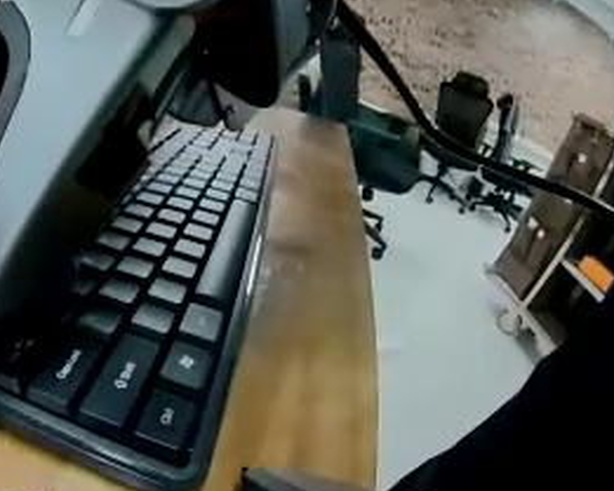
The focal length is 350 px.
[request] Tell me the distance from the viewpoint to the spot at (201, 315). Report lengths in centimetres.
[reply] 14.6 cm.
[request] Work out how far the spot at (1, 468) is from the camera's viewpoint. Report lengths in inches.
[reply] 2.8 in.
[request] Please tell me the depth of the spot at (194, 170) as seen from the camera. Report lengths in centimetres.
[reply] 28.2 cm.
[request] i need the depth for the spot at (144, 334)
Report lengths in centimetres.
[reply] 12.5 cm.
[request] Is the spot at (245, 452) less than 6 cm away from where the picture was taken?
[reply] No.
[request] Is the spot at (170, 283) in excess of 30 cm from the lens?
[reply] No.
